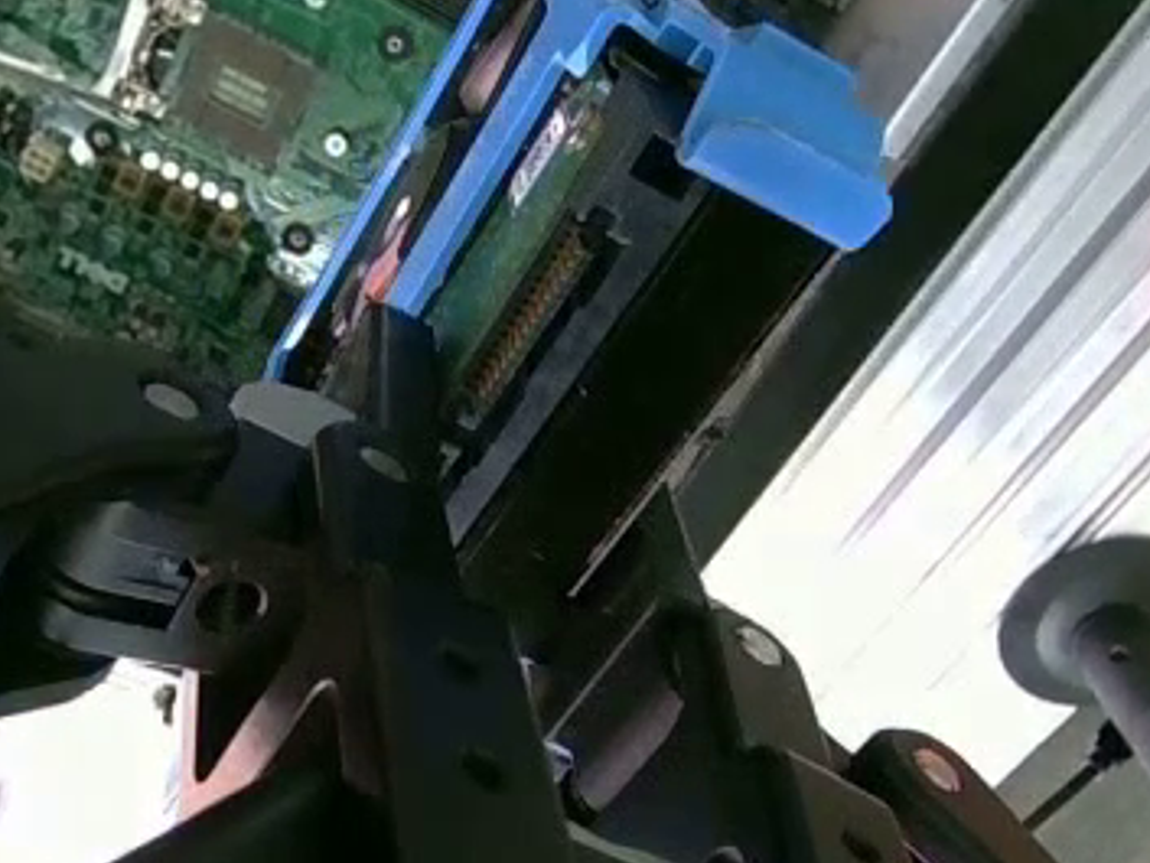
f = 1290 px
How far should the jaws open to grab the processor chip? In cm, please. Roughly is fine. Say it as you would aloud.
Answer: four centimetres
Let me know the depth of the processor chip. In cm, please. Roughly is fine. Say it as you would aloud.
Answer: forty-three centimetres
